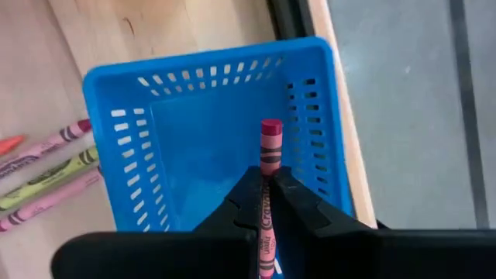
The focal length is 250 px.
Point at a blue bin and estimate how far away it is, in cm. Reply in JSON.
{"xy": [180, 107], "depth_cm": 16.4}
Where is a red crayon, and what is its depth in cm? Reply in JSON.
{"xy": [271, 136], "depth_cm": 9.7}
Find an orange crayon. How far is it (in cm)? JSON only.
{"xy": [9, 143], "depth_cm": 15.0}
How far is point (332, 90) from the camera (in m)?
0.122
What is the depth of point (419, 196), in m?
1.175
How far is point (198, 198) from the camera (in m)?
0.174
